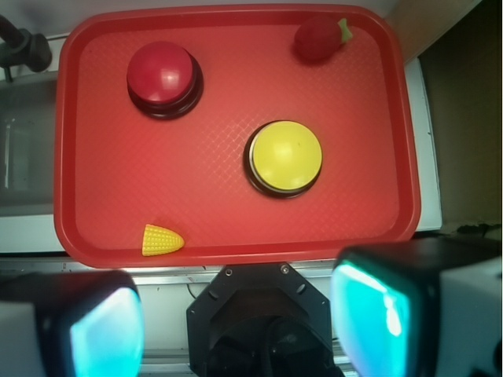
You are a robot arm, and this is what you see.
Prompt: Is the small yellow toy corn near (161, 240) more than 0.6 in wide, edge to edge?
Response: yes

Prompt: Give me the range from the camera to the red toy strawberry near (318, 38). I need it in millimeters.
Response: About 288 mm.

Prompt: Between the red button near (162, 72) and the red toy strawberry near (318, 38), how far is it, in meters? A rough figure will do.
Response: About 0.18 m apart.

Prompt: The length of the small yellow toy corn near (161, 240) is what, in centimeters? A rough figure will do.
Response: around 4 cm

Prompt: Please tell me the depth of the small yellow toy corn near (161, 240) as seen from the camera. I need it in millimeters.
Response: 273 mm.

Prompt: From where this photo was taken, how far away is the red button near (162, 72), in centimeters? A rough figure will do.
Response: I'd estimate 27 cm.

